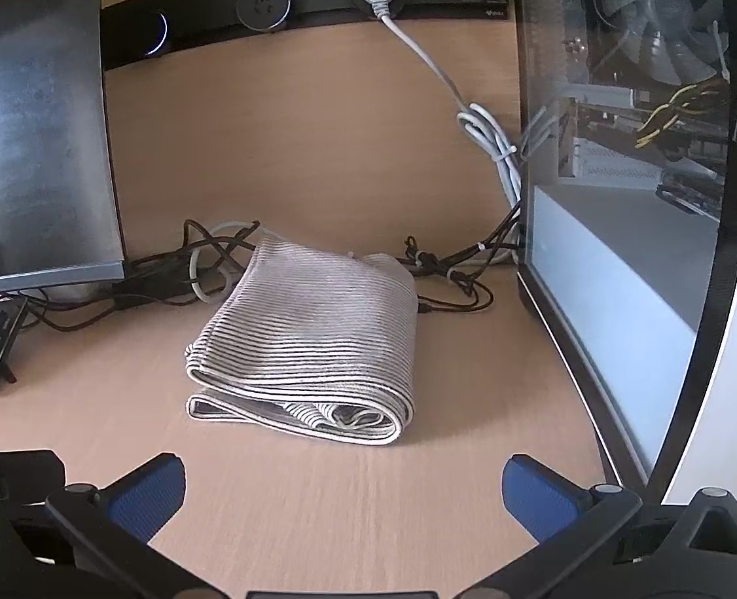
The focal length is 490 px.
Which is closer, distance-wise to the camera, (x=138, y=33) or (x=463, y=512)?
(x=463, y=512)

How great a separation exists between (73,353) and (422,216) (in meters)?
0.421

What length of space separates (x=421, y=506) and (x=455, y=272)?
295mm

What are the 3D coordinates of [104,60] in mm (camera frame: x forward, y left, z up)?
(477, 316, 301)

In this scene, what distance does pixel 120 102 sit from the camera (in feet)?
1.665

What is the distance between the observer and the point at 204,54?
48.7cm

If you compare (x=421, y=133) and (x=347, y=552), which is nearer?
(x=347, y=552)

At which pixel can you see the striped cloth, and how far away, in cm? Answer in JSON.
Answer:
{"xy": [309, 332], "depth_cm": 35.4}

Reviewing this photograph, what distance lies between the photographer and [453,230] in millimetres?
561

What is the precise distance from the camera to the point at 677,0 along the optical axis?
0.755 feet

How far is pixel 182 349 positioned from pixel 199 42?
0.348m

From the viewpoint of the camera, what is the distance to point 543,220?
1.401 feet

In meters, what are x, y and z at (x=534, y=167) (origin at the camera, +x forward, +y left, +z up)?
(0.445, -0.163, 0.132)

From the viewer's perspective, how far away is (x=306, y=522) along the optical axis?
0.869 ft

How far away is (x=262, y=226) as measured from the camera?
55.9 cm

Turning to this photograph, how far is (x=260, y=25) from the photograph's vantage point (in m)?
0.457

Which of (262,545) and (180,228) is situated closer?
(262,545)

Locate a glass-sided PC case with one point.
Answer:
(724, 291)

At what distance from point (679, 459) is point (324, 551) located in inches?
7.61
